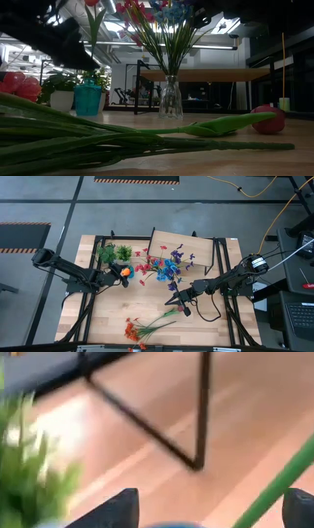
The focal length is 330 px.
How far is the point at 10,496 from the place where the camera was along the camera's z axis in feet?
0.493

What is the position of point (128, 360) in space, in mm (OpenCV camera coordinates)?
(-38, -107, 454)

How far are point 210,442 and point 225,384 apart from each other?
10.8 cm

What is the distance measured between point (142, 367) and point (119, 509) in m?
0.369

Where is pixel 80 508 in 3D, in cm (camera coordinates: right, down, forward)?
(-6.0, 5.5, 26.7)

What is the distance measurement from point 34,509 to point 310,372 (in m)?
0.373

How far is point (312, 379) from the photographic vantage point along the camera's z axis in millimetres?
399

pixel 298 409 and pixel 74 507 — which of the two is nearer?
pixel 74 507

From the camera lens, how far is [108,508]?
8.7 centimetres

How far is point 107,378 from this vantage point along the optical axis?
42.0 centimetres

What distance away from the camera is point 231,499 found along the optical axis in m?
0.266

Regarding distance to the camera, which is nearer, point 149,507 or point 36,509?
point 36,509

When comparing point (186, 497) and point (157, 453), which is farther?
point (157, 453)

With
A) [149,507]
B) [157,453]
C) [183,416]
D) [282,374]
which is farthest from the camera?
[282,374]

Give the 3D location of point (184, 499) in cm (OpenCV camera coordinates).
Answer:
(2.3, 4.8, 26.9)

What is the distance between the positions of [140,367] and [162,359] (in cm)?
3.4

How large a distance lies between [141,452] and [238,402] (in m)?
0.130

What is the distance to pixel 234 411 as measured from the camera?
1.171ft

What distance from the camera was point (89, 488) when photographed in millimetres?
283

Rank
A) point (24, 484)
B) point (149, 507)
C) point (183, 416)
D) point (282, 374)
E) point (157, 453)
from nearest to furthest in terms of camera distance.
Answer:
1. point (24, 484)
2. point (149, 507)
3. point (157, 453)
4. point (183, 416)
5. point (282, 374)

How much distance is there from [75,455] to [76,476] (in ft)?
0.544

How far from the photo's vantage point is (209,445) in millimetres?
317

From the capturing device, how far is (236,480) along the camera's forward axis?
0.281 meters
